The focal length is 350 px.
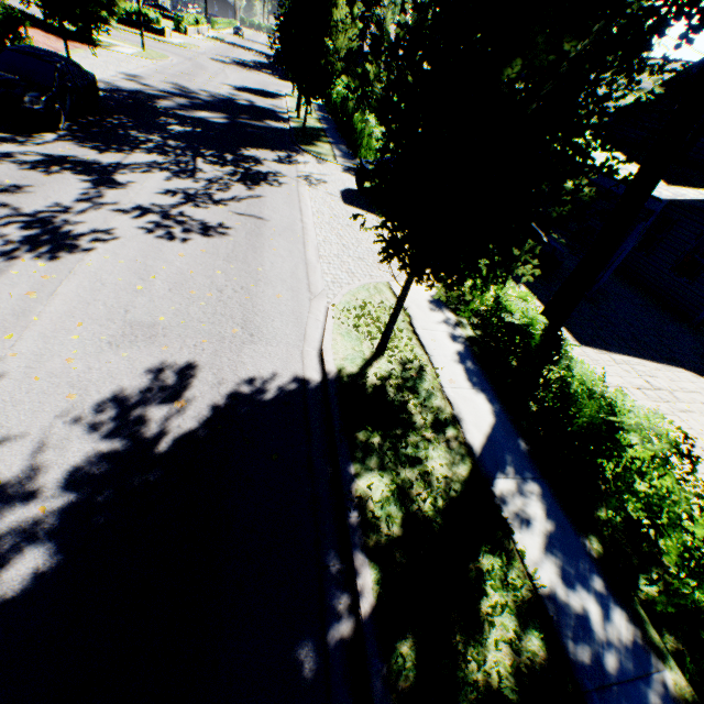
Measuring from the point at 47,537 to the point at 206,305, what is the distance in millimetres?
4119

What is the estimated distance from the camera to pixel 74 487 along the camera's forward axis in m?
3.76

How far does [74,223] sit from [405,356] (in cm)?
747

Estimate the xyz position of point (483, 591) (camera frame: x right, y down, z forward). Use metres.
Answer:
(1.44, 2.62, 3.85)

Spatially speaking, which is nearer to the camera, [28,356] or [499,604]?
[499,604]

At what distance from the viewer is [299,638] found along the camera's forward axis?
130 inches

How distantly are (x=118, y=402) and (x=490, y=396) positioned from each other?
592 cm

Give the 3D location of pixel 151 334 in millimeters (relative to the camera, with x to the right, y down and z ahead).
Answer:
(-3228, -274, 5660)

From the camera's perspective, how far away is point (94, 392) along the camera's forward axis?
15.3 feet

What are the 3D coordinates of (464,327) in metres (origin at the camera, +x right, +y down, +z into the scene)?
(2.60, -0.57, 8.12)

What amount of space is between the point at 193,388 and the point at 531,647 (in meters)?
5.07

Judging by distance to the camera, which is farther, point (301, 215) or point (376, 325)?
point (301, 215)

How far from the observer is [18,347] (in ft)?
16.0

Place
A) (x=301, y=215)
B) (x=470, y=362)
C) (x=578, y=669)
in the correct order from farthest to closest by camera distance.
1. (x=301, y=215)
2. (x=470, y=362)
3. (x=578, y=669)

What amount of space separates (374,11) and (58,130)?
177ft

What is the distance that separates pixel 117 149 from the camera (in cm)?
1116

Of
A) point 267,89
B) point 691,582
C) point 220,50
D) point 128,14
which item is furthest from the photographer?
point 220,50

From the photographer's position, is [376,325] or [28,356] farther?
[376,325]

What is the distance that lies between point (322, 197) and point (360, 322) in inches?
290

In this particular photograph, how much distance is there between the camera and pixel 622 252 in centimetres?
1065

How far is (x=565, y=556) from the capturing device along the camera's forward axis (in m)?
4.49

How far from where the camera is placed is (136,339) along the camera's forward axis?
5.52m

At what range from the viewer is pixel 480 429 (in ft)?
19.0
